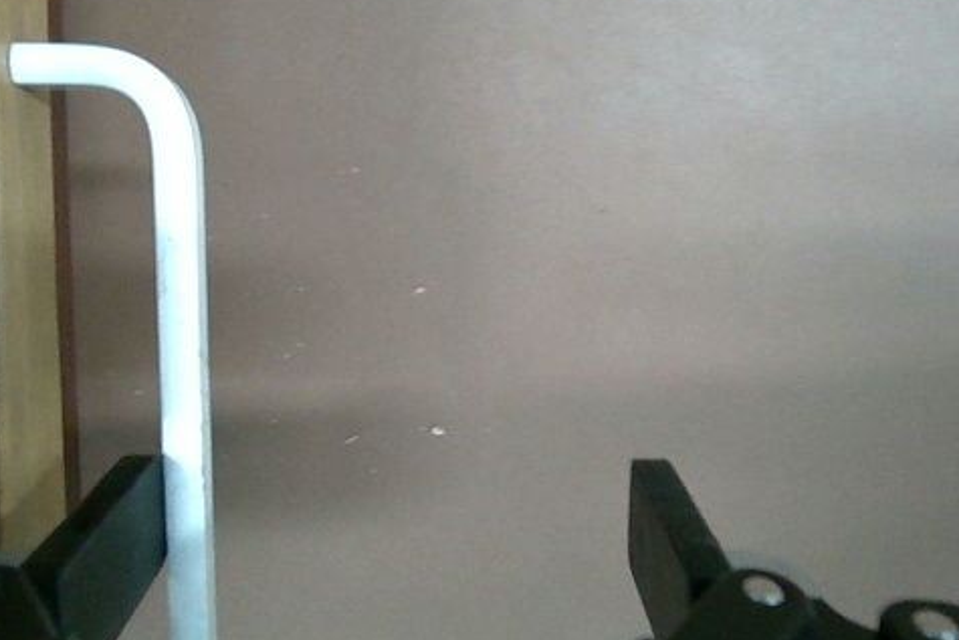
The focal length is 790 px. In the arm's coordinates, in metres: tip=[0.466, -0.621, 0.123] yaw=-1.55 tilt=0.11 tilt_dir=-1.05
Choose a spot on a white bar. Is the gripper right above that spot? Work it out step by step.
White bar: pixel (45, 65)
Where the gripper would land: (387, 359)
Gap right in the image ≈ -0.062 m
Gap up in the image ≈ 0.089 m
Image right, in the arm's axes = (cos(yaw), sin(yaw)) = (cos(-1.55), sin(-1.55)) = (0.021, -1.000)
Image up, in the arm's axes = (-sin(yaw), cos(yaw)) = (1.000, 0.021)
Move = gap right * image right + gap up * image up = -0.062 * (0.021, -1.000) + 0.089 * (1.000, 0.021) = (0.088, 0.064) m
Goal = tip + move = (0.466, -0.621) + (0.088, 0.064) = (0.554, -0.557) m
Length of the move = sqrt(0.088^2 + 0.064^2) = 0.109 m
Lined up (within 0.02 m)? 0.109 >= 0.02, so no
